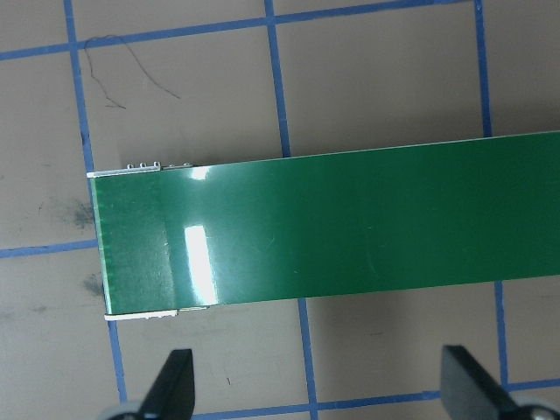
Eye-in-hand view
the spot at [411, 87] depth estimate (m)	0.485
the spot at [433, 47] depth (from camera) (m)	0.481
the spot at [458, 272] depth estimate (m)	0.435
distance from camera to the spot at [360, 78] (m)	0.485
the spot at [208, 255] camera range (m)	0.439
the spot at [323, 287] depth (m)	0.439
